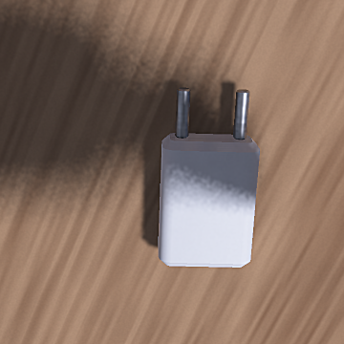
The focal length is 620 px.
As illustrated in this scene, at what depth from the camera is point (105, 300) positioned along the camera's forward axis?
9.05 inches

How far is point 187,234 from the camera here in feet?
0.677

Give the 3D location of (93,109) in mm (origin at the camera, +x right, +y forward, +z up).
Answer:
(-26, 208, 21)

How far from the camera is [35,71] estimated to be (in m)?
0.203

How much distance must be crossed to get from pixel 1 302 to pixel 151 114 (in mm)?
90

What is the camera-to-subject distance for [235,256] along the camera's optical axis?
210 millimetres

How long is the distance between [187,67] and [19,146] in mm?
63

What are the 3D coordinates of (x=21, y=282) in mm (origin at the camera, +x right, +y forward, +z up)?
(-55, 226, -40)

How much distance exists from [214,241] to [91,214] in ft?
0.147

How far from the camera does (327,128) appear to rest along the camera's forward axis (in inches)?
8.39

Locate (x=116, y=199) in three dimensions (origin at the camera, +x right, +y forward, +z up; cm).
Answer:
(-2.0, 21.8, -1.0)

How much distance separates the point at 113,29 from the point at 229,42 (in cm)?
3.8

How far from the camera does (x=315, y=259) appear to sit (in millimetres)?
228

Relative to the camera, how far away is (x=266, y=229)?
0.733 ft

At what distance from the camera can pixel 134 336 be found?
23.5 cm

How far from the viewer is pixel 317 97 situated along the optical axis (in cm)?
21.0
